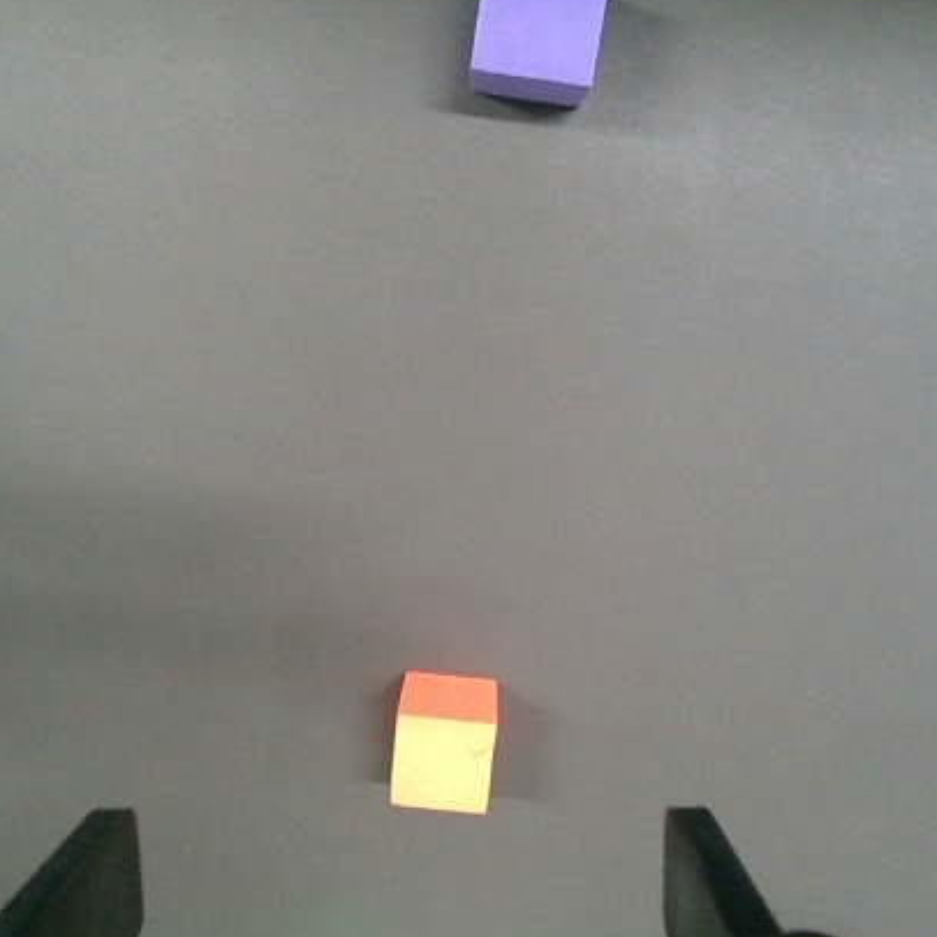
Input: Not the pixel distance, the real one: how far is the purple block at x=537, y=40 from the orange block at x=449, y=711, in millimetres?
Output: Around 371 mm
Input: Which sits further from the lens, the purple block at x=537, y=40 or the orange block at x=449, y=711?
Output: The orange block
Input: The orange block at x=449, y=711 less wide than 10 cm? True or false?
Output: True
